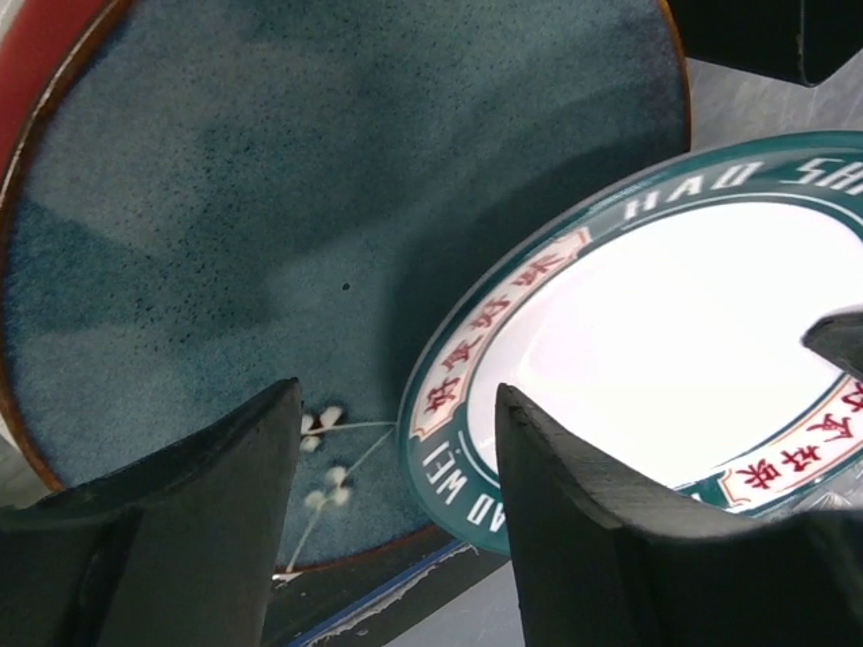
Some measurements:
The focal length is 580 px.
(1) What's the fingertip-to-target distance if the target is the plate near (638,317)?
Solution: 9 cm
